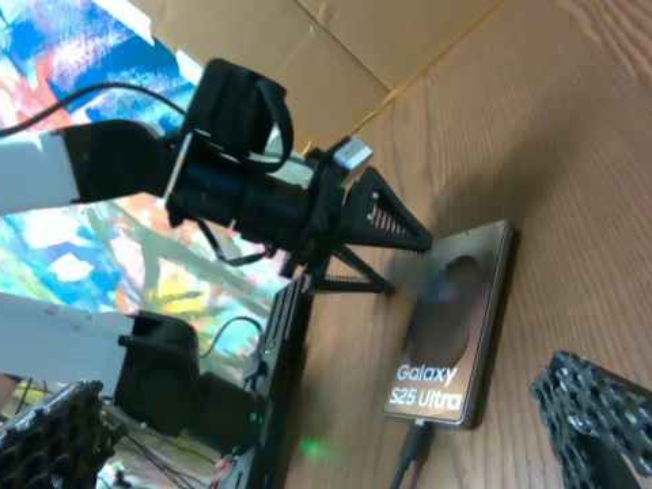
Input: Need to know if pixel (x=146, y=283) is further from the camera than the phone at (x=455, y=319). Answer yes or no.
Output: yes
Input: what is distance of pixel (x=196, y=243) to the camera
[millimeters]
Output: Somewhere near 1119 mm.
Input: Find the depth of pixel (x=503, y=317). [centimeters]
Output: Looks like 30.7 cm.
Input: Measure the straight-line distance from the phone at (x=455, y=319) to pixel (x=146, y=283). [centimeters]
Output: Best guess: 110.2 cm.
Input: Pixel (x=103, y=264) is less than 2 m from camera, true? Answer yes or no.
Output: yes
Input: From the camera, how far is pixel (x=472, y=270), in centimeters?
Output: 34.1 cm from the camera.
